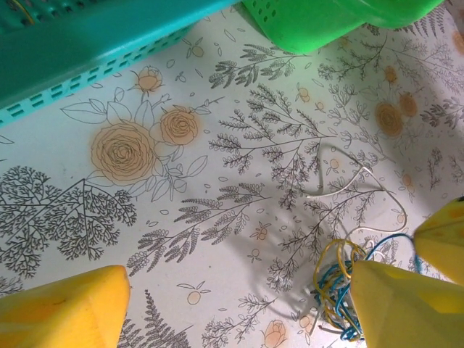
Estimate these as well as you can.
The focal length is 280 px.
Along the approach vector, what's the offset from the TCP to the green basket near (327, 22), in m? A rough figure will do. The approach-axis offset between the TCP and the green basket near (327, 22) is 0.16 m.
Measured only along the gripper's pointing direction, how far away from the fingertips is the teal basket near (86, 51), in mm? Moving straight along its axis, the tool tip reaches the level of the teal basket near (86, 51) after 19 mm.
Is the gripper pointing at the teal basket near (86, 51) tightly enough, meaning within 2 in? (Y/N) N
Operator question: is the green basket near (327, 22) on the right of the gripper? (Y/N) Y
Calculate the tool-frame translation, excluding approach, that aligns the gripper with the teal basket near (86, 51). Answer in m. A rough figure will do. The sideways and vertical offset from the gripper's axis to the teal basket near (86, 51) is 0.04 m to the left and 0.07 m up.
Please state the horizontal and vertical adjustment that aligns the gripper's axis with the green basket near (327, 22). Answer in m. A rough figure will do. To center the green basket near (327, 22) on the tool axis, the gripper moves 0.06 m to the right and 0.08 m up.
